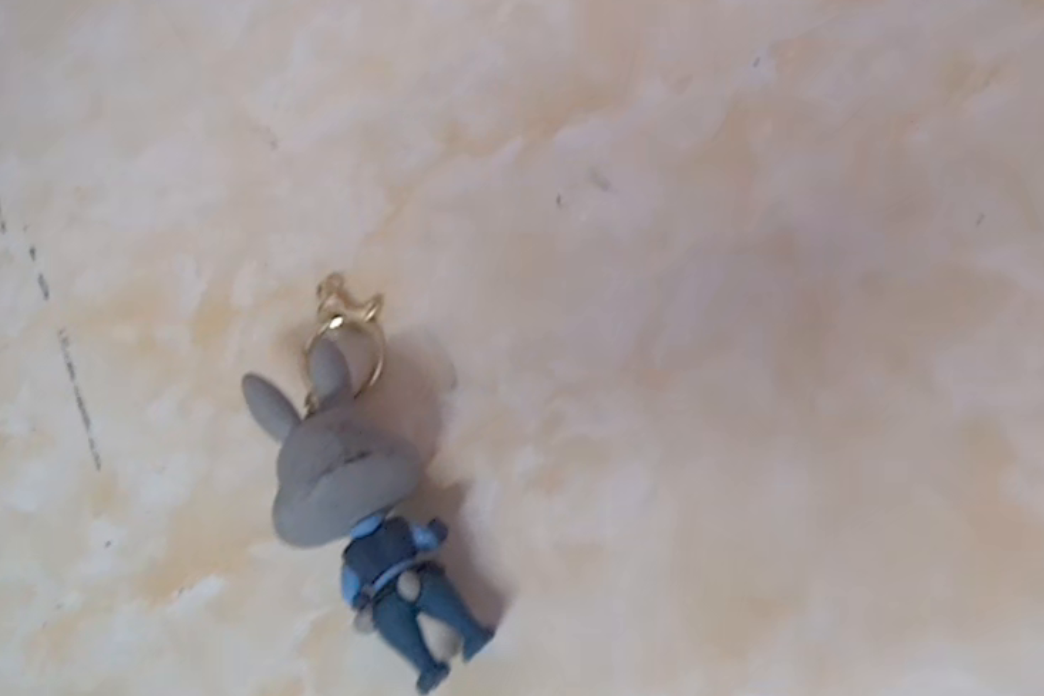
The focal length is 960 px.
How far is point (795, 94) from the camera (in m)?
0.243
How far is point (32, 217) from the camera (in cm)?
28.9
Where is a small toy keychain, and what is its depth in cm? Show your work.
Location: (350, 467)
Endpoints: (274, 519), (422, 469)
Span in the image = √((422 - 274)² + (519 - 469)²) = 156 px
Actual span ≈ 3.4 cm
Depth = focal length · actual span / span in the image = 960 · 3.4 / 156 = 20.9 cm
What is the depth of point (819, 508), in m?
0.217
